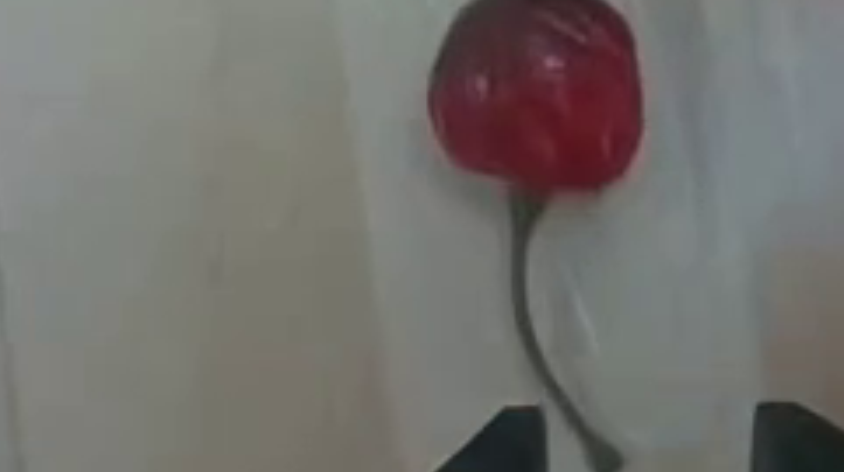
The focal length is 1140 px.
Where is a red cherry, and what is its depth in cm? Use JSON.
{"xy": [534, 75], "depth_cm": 12.1}
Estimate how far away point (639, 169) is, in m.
0.134
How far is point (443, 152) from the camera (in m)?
0.134
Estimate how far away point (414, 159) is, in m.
0.134
